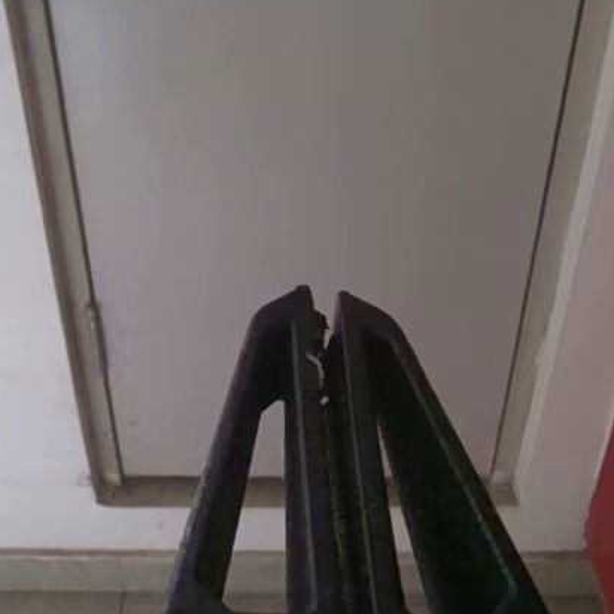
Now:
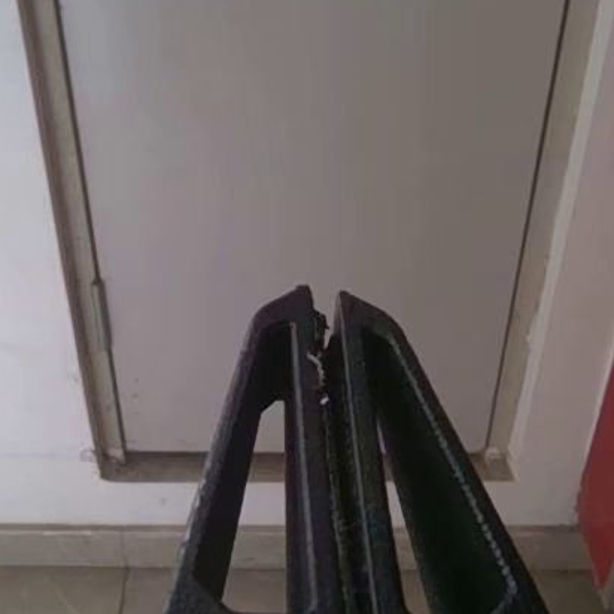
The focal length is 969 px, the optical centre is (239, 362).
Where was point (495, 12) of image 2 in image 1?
[504, 30]
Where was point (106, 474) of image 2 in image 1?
[102, 499]
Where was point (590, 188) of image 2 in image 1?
[602, 211]
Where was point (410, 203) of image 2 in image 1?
[415, 225]
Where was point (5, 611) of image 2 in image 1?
out of view
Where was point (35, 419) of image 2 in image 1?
[29, 444]
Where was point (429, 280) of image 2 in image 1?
[435, 304]
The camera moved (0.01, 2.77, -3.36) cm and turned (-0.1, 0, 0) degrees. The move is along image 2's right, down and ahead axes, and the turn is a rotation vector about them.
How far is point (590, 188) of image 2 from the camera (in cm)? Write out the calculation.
Match in image 1: (602, 211)
Lens distortion: small
Without the rotation = (602, 211) rotated by (0.1, 0, 0) degrees = (602, 209)
Disparity in y = 209 - 188 = 21 px
Pixels from centre = 209 - 362 = -153 px
Depth = (focal length · move down - pixels from centre · move ahead) / disparity = (969 · 2.77 - (-153) · (-3.36)) / 21 = (2684.13 - 514.08) / 21 = 2170.05 / 21 = 103.3 cm
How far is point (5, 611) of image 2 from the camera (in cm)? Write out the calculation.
Match in image 1: out of view, so can't triangulate
Estimated depth ≈ 138.4 cm
